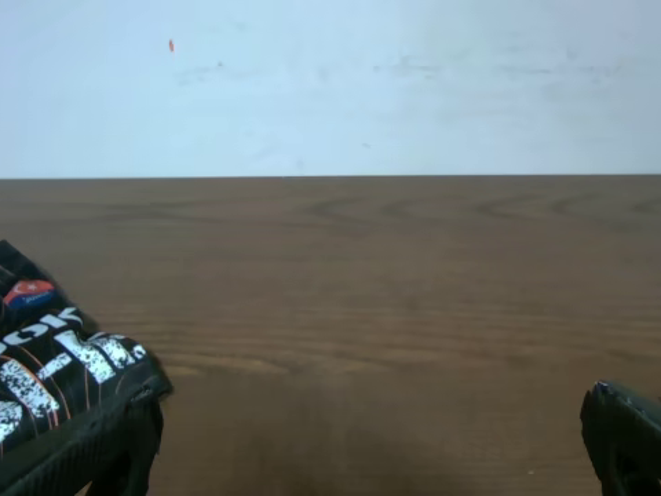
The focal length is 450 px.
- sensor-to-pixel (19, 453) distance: 3 inches
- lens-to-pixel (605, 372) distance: 12 inches
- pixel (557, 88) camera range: 21 inches
